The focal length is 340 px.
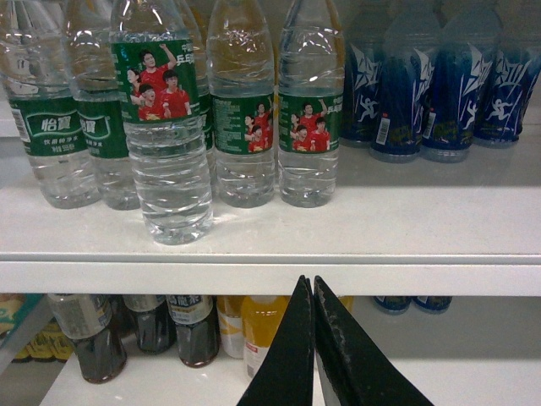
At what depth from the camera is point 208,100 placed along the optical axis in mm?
319

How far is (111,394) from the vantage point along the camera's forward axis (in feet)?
1.600

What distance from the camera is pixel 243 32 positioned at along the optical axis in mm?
288

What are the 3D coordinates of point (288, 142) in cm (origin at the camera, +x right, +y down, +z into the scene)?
(1.1, -6.8, 32.9)

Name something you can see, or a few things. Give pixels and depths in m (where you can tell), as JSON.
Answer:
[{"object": "water bottle", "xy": [165, 135]}, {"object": "shelf", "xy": [355, 233], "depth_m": 0.321}]

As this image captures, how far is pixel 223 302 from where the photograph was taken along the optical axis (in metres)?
0.480

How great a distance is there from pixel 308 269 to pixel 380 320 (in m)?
0.385

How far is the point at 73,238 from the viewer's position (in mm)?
312

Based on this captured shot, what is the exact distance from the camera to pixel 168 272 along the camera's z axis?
0.948ft

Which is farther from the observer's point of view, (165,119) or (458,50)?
(458,50)

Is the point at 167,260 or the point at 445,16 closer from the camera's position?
the point at 167,260

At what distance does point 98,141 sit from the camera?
31.4 centimetres

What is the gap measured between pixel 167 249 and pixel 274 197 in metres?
0.135

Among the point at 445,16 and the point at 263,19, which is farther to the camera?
the point at 445,16

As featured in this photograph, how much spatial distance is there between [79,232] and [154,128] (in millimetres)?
148

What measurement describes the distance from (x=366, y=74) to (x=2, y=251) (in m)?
0.462

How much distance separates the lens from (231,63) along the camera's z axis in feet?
0.962

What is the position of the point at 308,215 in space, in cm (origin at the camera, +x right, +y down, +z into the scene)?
(3.1, 0.3, 34.9)
